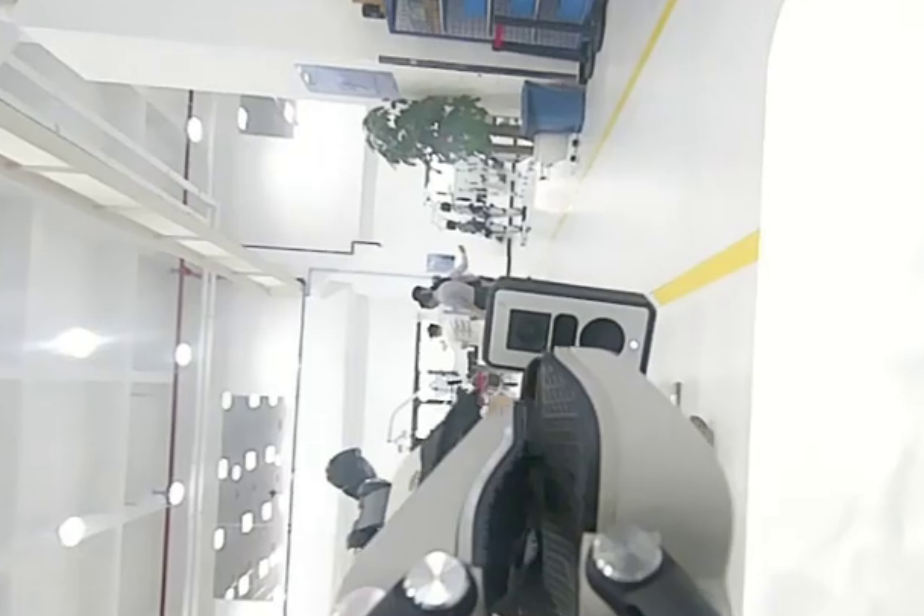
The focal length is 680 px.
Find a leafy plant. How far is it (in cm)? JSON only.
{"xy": [425, 134], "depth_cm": 582.3}
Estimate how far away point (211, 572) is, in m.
7.002
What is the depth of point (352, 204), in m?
7.137
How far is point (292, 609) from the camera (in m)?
7.118
